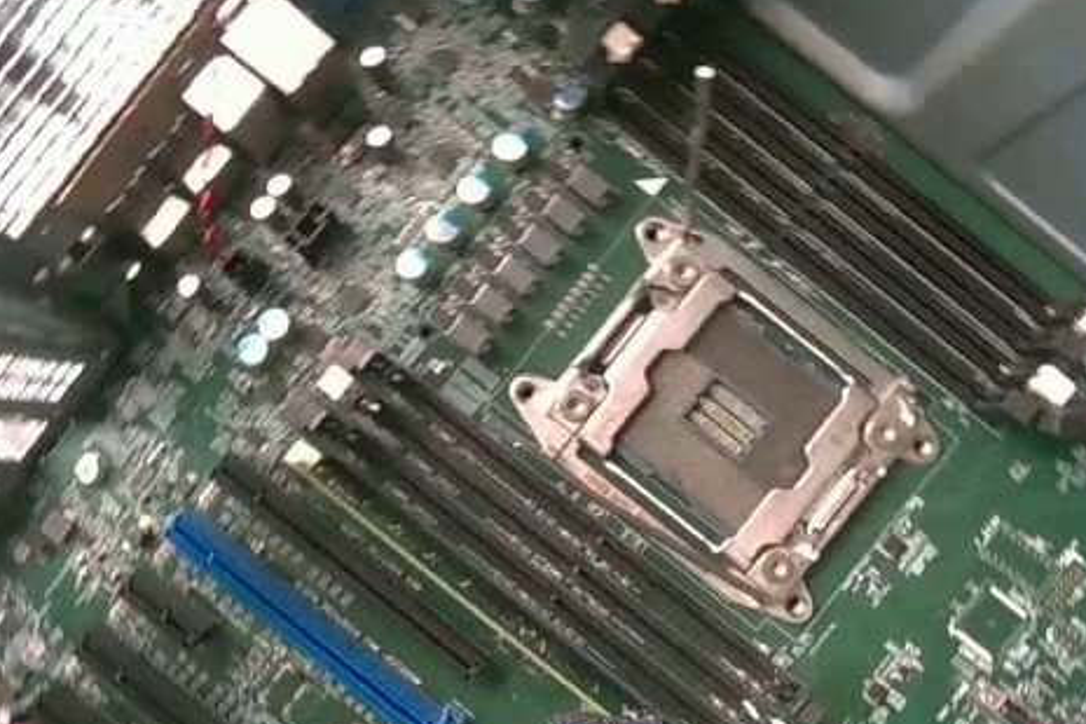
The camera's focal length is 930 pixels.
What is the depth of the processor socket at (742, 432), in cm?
25.0
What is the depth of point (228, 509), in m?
0.26
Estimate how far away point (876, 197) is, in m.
0.25
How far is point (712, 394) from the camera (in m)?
0.25
